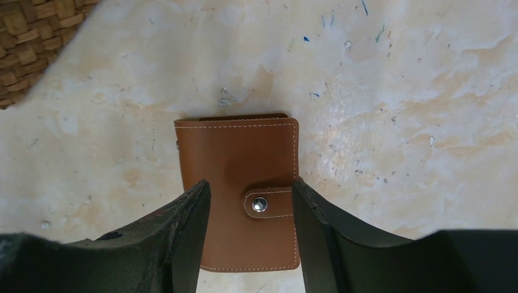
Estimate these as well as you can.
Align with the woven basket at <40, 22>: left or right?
left
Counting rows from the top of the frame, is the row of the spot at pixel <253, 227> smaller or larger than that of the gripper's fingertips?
larger
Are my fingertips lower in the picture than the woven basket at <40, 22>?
yes
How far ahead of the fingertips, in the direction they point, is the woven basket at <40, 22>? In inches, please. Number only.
2
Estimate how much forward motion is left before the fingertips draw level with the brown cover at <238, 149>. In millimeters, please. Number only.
18
